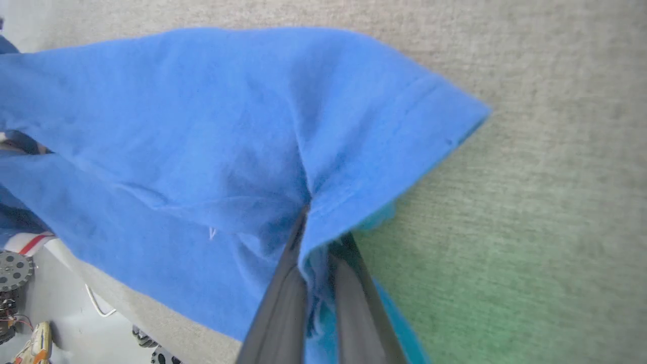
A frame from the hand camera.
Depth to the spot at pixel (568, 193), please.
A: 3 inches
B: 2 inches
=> A: 3 inches
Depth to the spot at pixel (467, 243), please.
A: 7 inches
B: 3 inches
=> B: 3 inches
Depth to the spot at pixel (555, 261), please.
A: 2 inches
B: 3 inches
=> B: 3 inches
